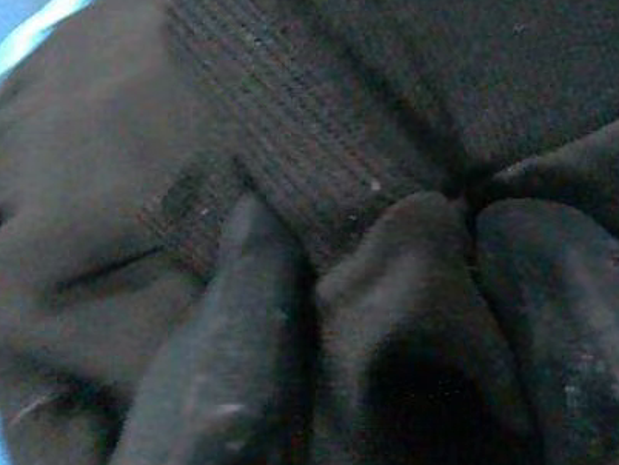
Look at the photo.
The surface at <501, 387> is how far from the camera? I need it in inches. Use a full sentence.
Along the camera's viewing axis, the surface at <501, 387> is 2.8 inches out.

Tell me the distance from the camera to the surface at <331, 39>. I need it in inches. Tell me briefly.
The scene depth at the surface at <331, 39> is 3.5 inches.

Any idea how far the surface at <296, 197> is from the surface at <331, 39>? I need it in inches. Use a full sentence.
The distance separating the surface at <296, 197> and the surface at <331, 39> is roughly 1.0 inches.

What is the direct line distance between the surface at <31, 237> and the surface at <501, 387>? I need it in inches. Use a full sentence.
distance from the surface at <31, 237> to the surface at <501, 387> is roughly 3.5 inches

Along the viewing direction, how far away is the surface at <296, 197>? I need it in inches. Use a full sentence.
The estimated depth of the surface at <296, 197> from the camera is 3.4 inches.

